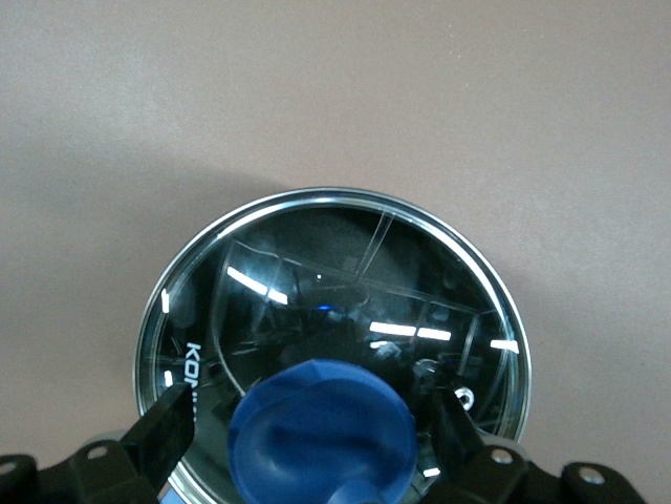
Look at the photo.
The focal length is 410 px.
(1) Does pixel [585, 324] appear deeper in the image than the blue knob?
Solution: Yes
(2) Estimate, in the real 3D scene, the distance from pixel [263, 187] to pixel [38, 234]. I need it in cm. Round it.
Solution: Roughly 15 centimetres
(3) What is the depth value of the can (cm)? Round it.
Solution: No can in this image
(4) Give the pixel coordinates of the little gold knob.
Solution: Not in the image
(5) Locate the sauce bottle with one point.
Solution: Not in this picture
